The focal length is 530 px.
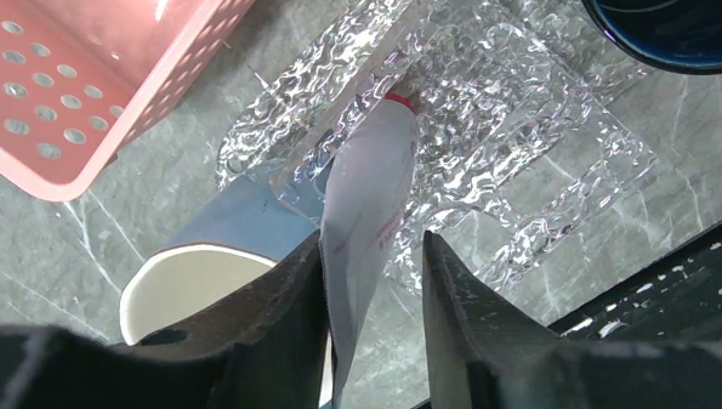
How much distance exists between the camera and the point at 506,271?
0.293m

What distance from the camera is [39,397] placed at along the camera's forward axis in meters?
0.034

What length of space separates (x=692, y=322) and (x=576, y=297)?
0.067 meters

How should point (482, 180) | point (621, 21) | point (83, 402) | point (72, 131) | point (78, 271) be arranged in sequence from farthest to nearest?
point (78, 271) → point (482, 180) → point (72, 131) → point (621, 21) → point (83, 402)

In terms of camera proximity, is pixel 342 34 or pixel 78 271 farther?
pixel 78 271

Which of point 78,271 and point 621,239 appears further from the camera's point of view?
point 78,271

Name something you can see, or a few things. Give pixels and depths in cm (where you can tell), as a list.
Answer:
- clear textured tray (518, 117)
- toothpaste (371, 171): 15.5 cm
- pink basket (69, 6): 26.4 cm
- pale blue mug (216, 232): 18.1 cm

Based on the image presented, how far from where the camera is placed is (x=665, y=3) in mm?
206

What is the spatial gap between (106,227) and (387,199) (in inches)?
9.03

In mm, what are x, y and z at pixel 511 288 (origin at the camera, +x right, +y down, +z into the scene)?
(87, 48, 298)

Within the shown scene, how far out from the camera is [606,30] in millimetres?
148

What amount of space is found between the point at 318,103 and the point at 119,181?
0.129m

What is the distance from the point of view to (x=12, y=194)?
32.4cm

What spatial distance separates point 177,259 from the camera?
186 millimetres

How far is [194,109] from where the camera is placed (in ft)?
0.917

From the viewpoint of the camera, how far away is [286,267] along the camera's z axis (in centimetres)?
11.3

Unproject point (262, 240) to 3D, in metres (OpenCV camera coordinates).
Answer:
(-0.032, 0.012, 0.179)

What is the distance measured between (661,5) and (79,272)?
0.355 metres
